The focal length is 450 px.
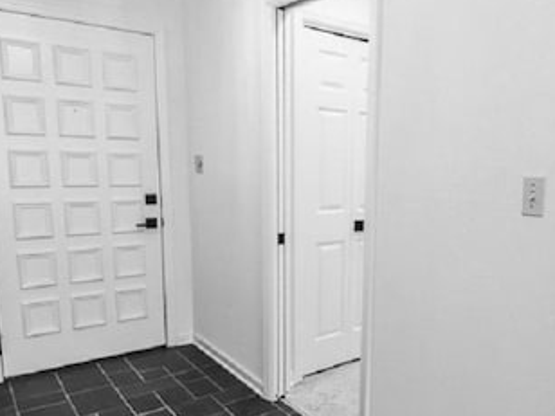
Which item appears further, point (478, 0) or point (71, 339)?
point (71, 339)

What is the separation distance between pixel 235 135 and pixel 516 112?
180cm

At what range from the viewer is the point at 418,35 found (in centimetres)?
150

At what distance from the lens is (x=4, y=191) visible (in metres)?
3.00

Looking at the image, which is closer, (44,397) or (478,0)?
(478,0)

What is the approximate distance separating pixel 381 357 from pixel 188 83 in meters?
2.23

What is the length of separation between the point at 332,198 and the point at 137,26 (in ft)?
5.56

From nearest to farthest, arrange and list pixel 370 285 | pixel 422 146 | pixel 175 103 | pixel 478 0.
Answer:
1. pixel 478 0
2. pixel 422 146
3. pixel 370 285
4. pixel 175 103

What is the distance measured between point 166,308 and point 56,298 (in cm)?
65

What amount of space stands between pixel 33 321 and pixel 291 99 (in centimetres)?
209

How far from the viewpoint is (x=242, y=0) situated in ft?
8.36

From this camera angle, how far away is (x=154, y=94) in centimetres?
320

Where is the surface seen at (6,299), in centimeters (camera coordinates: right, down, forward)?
(-151, 52, 310)

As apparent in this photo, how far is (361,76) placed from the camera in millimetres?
2629

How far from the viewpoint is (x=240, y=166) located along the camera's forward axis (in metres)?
2.74

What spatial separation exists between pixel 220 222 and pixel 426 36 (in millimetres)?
1888

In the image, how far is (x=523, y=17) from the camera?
3.82 feet

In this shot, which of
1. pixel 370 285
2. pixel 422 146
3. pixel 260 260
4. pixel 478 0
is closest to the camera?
pixel 478 0

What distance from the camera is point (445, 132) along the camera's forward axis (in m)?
1.45

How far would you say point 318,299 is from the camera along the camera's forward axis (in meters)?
2.77

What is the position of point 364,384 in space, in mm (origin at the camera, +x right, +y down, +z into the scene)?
(387, 747, 1943)

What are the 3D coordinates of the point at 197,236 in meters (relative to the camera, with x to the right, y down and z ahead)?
(-0.50, 0.19, 3.33)
